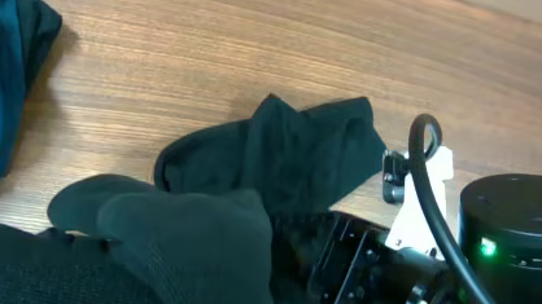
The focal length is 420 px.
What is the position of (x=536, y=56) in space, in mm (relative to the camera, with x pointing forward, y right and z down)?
(600, 352, -127)

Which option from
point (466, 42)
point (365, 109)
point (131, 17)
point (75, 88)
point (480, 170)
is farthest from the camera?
point (466, 42)

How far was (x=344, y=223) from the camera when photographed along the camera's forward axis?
30.0 centimetres

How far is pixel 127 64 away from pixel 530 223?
0.341m

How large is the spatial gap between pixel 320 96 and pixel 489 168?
22.3cm

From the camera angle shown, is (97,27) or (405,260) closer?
(405,260)

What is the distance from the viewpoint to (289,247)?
12.98 inches

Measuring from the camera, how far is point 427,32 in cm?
54.2

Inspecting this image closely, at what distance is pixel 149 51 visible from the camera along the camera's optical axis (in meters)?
0.406

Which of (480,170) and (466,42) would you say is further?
(466,42)

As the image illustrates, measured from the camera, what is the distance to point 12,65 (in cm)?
31.7

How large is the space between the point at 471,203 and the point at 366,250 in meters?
0.095

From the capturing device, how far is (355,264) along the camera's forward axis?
0.288 m

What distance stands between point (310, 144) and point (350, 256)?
0.158 metres

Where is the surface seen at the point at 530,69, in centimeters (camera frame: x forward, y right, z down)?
(58.9, 33.9, -10.8)

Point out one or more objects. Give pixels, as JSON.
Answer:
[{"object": "dark cloth", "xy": [189, 255]}]

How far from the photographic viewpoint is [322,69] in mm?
471

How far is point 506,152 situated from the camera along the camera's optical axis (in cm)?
53.3
